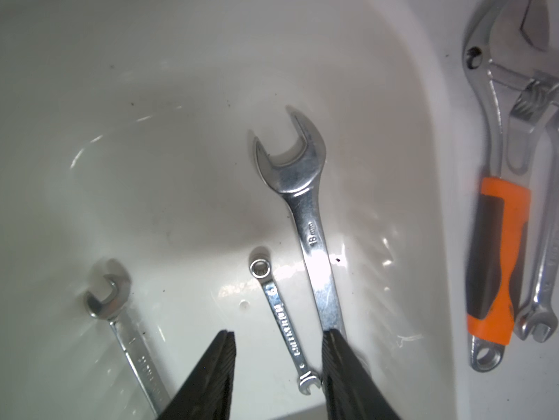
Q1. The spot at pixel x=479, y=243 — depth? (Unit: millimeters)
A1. 140

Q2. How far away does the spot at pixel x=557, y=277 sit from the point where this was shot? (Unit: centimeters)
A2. 15.3

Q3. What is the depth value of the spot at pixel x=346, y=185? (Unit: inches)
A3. 4.9

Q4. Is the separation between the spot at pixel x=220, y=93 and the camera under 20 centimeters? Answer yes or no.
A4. Yes

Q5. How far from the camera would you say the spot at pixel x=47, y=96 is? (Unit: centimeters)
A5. 10.8

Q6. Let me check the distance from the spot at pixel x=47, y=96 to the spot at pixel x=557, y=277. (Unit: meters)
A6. 0.308

